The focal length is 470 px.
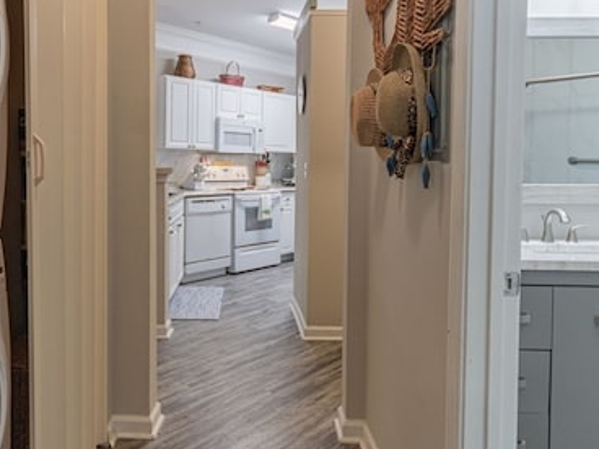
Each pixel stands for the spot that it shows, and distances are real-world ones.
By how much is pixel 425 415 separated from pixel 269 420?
1.08 metres

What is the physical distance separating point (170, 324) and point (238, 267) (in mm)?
1751

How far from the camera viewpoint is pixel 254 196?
5.27 metres

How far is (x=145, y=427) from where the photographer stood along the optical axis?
212cm

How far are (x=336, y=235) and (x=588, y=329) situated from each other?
5.71 feet

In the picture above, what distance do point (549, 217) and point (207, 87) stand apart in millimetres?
3808

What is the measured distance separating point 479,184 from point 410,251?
0.46 m

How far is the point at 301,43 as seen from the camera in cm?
346

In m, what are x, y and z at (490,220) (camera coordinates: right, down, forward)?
(0.42, -0.02, 1.14)

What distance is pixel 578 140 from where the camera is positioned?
2.20m

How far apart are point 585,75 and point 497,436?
167 cm

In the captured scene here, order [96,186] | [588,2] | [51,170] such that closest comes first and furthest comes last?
[51,170], [96,186], [588,2]

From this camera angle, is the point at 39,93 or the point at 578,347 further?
the point at 578,347

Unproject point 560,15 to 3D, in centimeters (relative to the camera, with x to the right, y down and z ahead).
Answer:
(112, -91, 214)

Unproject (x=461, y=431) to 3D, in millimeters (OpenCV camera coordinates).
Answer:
(367, 478, 1219)

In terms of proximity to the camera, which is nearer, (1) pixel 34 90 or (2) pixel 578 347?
(1) pixel 34 90

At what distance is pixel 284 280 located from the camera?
4.99 meters

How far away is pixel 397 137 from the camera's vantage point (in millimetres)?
1428

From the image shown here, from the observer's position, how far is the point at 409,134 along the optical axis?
4.57 ft

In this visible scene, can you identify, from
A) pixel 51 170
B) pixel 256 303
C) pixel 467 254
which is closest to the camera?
pixel 467 254

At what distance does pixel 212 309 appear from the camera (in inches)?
154

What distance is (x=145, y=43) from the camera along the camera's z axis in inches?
75.6
